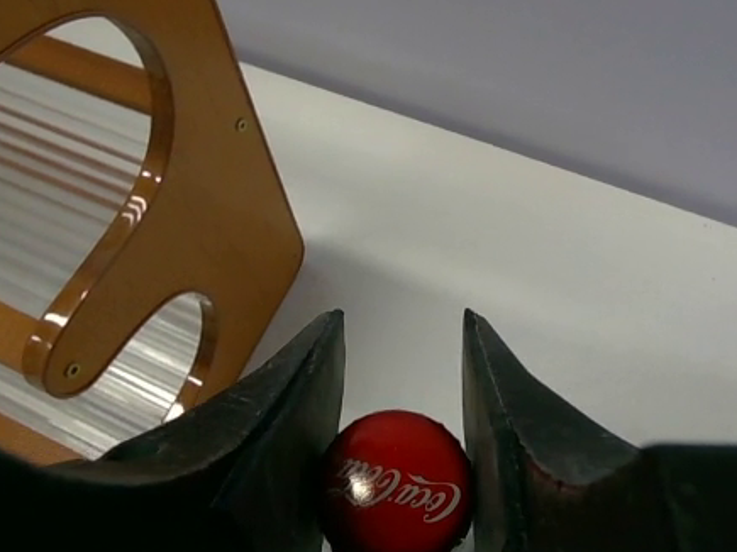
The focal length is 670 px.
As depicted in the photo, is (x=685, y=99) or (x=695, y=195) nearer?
(x=685, y=99)

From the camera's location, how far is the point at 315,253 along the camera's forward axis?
45.1 cm

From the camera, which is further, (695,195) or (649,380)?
(695,195)

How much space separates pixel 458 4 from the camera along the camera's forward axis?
0.390 m

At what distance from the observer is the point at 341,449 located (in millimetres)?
112

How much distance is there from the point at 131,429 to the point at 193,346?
0.059 meters

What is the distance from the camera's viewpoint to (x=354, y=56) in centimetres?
47.6

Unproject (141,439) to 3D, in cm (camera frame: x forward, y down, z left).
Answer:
(8.4, 2.0, 2.7)

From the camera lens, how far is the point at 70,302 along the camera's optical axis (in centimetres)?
25.5

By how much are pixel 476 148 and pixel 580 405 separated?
19.6 centimetres

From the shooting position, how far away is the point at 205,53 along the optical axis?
10.36 inches

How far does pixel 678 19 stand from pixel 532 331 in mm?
198

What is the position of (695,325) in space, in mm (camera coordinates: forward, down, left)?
(405, 32, -207)

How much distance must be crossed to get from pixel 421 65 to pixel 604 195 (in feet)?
0.512

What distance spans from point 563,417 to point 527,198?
385mm

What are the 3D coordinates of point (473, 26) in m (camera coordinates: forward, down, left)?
(0.399, -0.154, -0.065)

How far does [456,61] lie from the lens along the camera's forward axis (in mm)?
432

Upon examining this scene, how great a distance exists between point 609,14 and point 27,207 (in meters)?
0.405

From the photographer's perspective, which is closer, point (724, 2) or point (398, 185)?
point (724, 2)

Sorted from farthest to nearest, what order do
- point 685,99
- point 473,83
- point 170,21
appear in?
point 473,83, point 685,99, point 170,21

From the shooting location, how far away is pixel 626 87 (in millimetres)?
385

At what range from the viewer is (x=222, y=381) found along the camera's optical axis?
15.82 inches

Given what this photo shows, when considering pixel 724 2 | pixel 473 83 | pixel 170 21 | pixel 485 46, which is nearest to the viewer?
pixel 170 21
